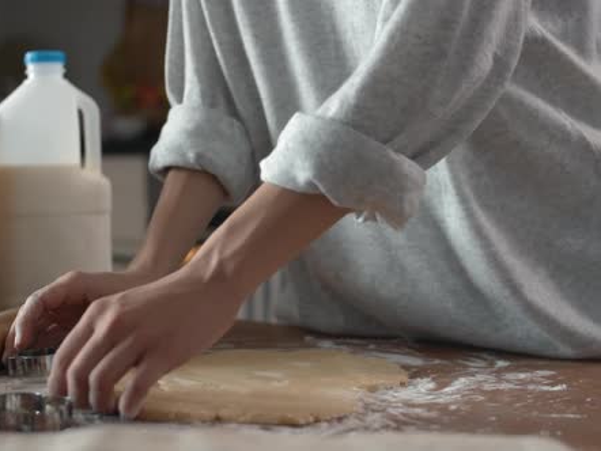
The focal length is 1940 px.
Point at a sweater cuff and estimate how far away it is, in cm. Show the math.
Pixel: (346, 169)
Edge pixels: (278, 143), (420, 197)
Size in pixels = sqrt((420 - 278)**2 + (197 - 143)**2) = 152 px
Real size ~ 12.5 cm
Depth = focal length * real size / size in pixels = 1940 * 12.5 / 152 = 159.5 cm
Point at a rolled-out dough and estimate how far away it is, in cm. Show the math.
Pixel: (267, 387)
Edge pixels: (144, 401), (405, 374)
Size in pixels = sqrt((405 - 144)**2 + (401 - 374)**2) = 262 px
Real size ~ 22.3 cm
Depth = focal length * real size / size in pixels = 1940 * 22.3 / 262 = 165.1 cm
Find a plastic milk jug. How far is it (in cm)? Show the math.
Pixel: (45, 185)
Edge pixels: (23, 302), (50, 52)
Size in pixels = sqrt((50 - 23)**2 + (302 - 52)**2) = 251 px
Real size ~ 25.8 cm
Depth = focal length * real size / size in pixels = 1940 * 25.8 / 251 = 199.4 cm
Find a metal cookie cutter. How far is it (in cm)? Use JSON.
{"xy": [19, 413], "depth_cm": 147.0}
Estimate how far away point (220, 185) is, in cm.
199.4
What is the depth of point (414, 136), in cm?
161.8
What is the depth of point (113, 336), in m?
1.55
